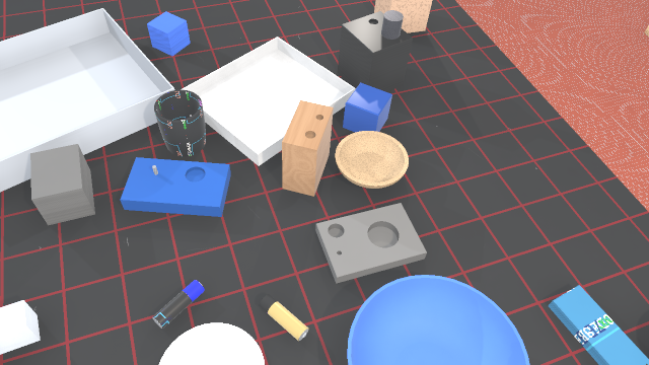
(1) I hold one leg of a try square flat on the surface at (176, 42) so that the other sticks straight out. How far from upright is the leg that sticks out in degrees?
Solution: 90 deg
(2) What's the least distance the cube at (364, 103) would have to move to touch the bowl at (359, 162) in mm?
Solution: 5 millimetres
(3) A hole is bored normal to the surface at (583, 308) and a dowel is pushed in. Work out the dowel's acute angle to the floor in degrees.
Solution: 90 deg
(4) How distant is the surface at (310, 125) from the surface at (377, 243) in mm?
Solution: 141 millimetres
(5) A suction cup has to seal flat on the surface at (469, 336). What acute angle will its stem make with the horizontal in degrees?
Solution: 51 deg
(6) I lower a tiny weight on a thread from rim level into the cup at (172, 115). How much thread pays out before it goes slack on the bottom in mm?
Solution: 55 millimetres
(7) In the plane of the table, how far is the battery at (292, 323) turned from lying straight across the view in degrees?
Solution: 41 deg
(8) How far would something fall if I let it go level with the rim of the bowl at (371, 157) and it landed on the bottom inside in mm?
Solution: 17 millimetres
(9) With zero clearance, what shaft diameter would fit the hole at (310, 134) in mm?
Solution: 11 millimetres
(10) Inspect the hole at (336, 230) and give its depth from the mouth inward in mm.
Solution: 9 millimetres
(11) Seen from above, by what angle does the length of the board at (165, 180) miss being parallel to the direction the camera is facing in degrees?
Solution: 89 deg
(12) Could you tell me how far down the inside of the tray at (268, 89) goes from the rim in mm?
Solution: 19 millimetres
